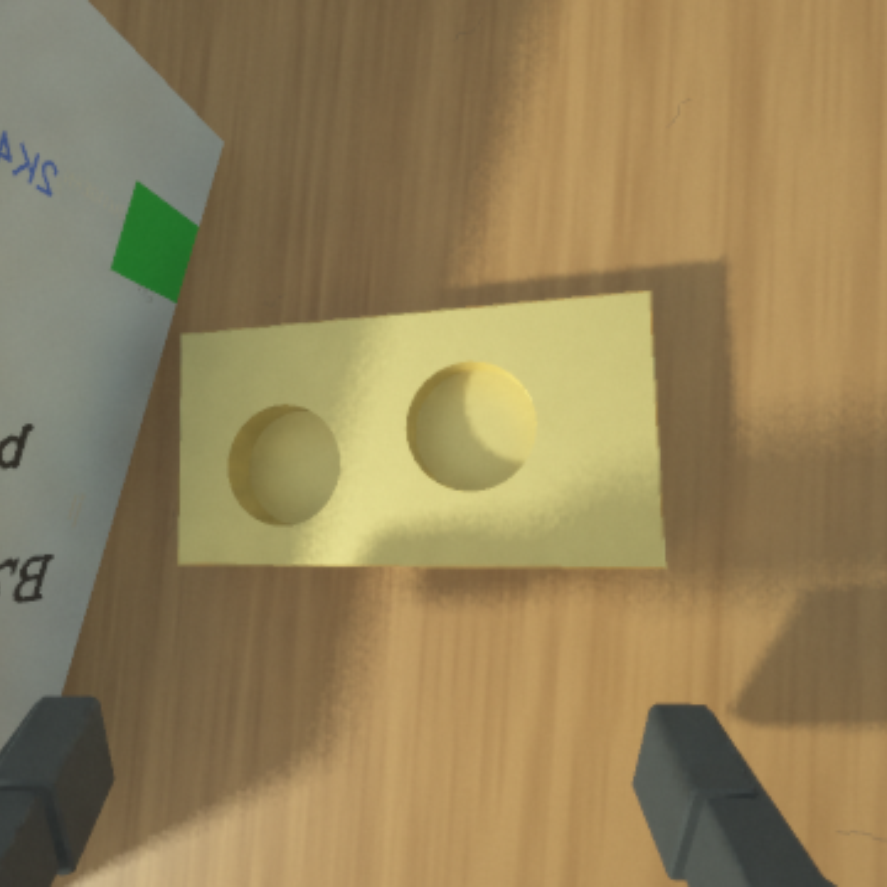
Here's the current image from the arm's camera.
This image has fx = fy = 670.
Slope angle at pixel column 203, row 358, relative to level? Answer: 0 deg
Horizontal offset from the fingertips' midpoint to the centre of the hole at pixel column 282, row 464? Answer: 5.6 cm
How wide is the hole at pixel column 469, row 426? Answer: 2.6 cm
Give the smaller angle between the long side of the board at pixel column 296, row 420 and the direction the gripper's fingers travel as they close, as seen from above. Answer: 2 deg
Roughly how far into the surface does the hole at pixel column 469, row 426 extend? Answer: 0.9 cm
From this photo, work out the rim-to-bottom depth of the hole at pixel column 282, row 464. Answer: 1.0 cm
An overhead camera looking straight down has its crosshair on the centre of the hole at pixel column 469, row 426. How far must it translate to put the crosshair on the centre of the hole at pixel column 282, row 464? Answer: 4.1 cm
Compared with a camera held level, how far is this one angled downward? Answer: 78 deg
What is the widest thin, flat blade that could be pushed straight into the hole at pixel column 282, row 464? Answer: 2.6 cm
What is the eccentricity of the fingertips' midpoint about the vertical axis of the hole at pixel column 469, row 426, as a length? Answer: 5.8 cm
